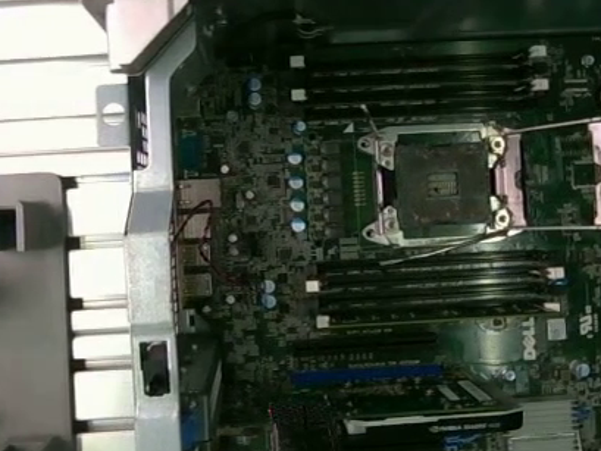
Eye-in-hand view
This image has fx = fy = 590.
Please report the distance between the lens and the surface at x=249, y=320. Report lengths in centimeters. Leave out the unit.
36.2
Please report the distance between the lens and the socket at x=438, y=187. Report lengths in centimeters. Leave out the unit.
36.8
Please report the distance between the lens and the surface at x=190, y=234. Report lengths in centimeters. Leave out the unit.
33.2
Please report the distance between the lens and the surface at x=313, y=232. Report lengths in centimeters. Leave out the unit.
36.4
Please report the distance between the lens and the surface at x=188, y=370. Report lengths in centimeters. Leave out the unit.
27.9
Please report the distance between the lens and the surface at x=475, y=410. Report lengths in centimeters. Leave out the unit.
30.2
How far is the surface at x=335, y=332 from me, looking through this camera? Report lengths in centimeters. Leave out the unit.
36.5
